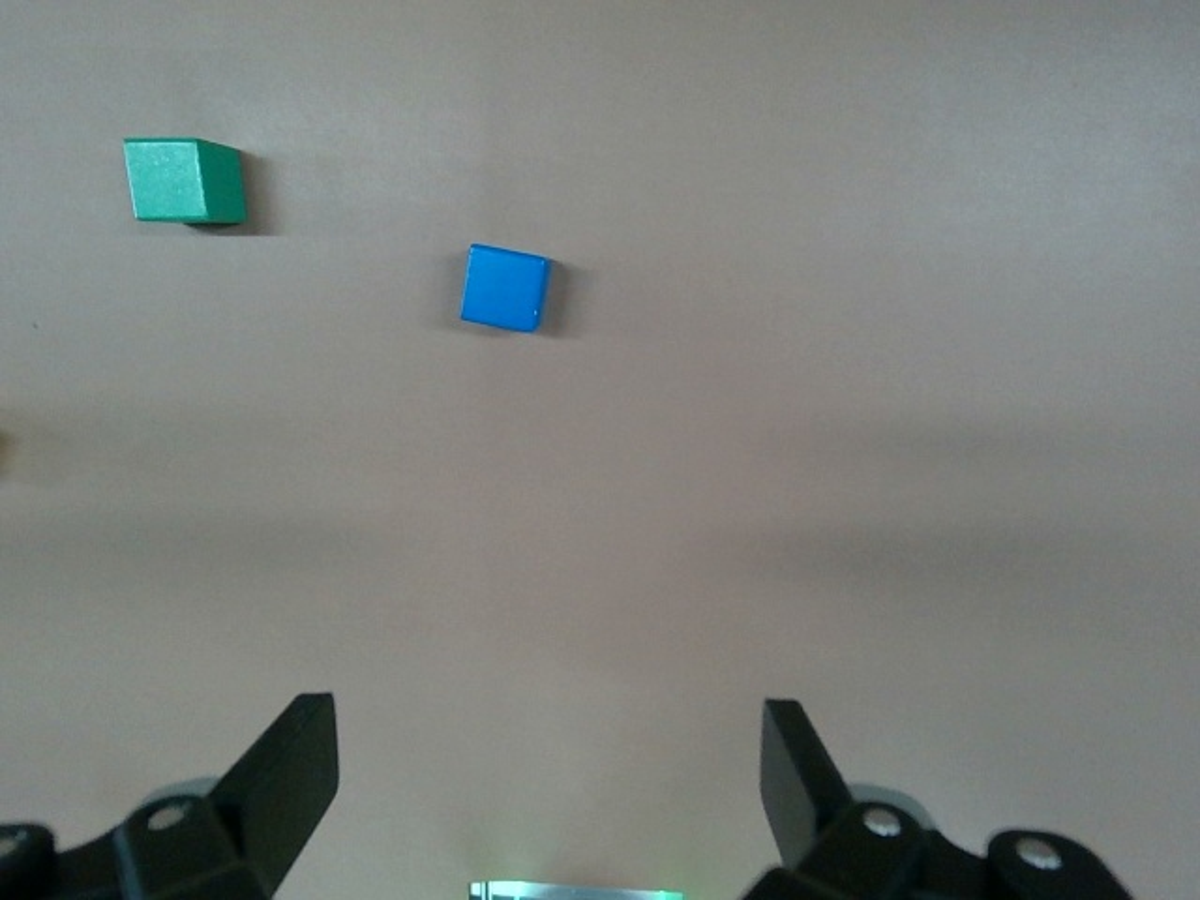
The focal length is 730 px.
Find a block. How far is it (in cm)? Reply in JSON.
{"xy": [184, 179], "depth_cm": 45.8}
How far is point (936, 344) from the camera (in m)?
0.514
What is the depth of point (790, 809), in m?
0.126
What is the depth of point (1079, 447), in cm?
52.9
